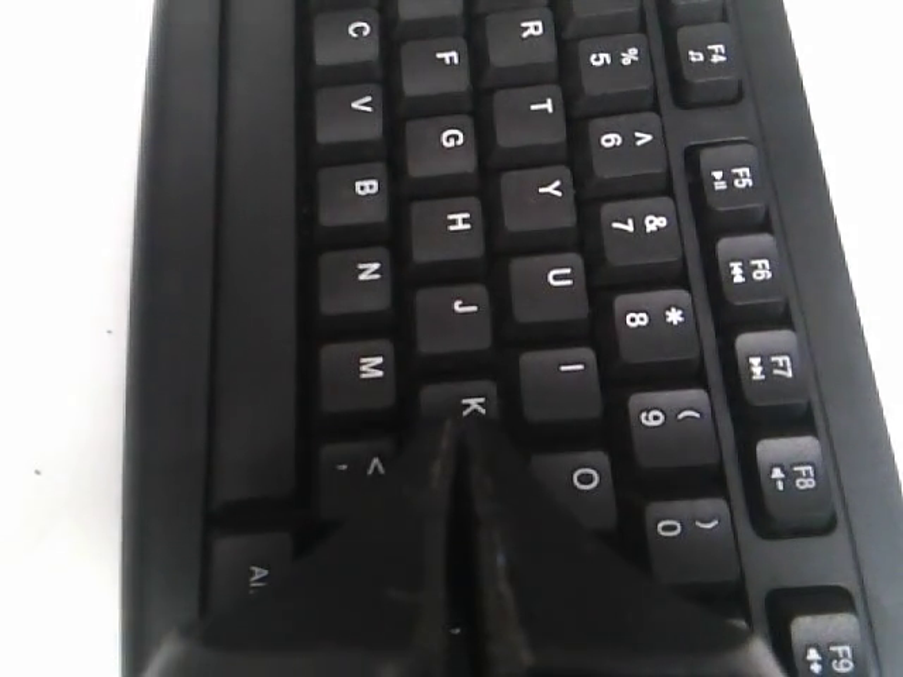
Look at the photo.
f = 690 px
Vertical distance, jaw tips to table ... 1.0 inches.
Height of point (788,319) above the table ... 0.7 inches.
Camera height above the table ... 5.9 inches.
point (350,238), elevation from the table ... 0.7 inches.
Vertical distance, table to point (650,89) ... 0.7 inches.
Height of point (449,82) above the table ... 0.7 inches.
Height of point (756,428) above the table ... 0.7 inches.
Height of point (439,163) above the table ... 0.7 inches.
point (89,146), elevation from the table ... 0.0 inches.
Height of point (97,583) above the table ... 0.0 inches.
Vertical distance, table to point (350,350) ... 0.8 inches.
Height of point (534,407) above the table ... 0.8 inches.
